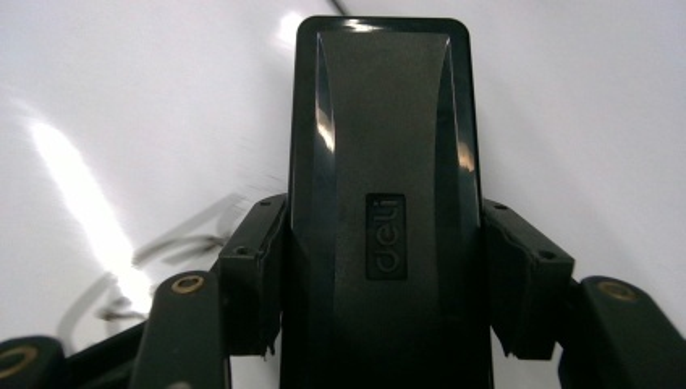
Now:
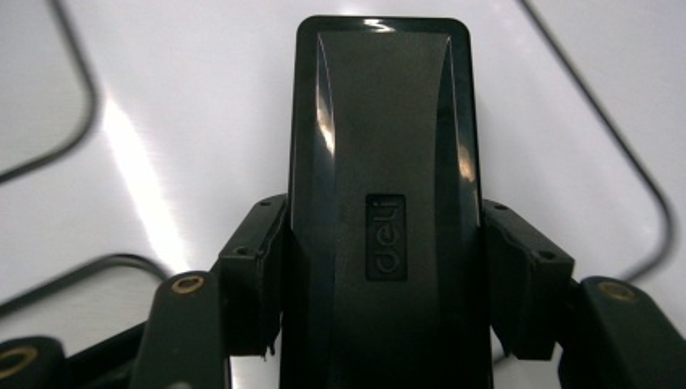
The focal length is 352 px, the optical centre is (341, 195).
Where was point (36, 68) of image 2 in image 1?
out of view
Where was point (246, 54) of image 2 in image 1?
[39, 98]
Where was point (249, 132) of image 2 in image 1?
[45, 185]
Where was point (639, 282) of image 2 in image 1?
hidden
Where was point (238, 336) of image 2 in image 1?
on the gripper
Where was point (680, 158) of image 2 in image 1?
[507, 162]
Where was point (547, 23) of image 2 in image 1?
hidden
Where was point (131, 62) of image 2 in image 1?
out of view
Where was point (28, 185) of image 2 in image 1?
out of view
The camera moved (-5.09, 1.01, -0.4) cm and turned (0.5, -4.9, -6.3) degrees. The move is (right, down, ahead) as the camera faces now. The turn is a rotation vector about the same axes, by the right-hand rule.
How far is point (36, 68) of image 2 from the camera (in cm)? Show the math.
In image 1: out of view, so can't triangulate
Depth by eye ≈ 12.4 cm
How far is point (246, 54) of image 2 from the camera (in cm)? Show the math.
In image 1: (39, 98)
Lens distortion: small
Corrected for the turn = (39, 98) rotated by (-0.5, 4.9, 6.3) degrees = (100, 79)
Parallax in x = 100 - 246 = -146 px
Pixels from centre = 100 - 341 = -241 px
Depth = (focal length × move right - pixels from centre × move ahead) / parallax = (352 × (-5.09) - (-241) × (-0.4)) / (-146) = (-1791.68 - 96.4) / (-146) = -1888.08 / (-146) = 12.9 cm
